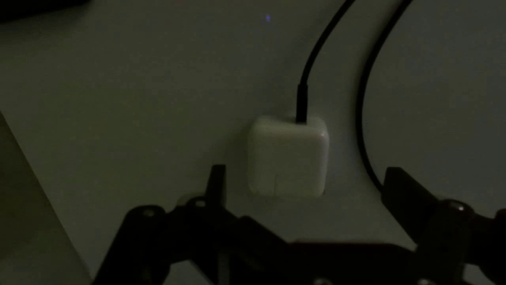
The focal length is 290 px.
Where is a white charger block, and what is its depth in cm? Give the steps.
Pixel: (288, 158)
Edges: (247, 156), (327, 158)
Size in the image = sqrt((327 - 247)**2 + (158 - 156)**2) = 80 px
Physical size ~ 4.4 cm
Depth = focal length * physical size / size in the image = 290 * 4.4 / 80 = 15.9 cm
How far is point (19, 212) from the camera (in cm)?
26.6
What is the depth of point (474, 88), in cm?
16.2
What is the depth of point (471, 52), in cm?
15.6
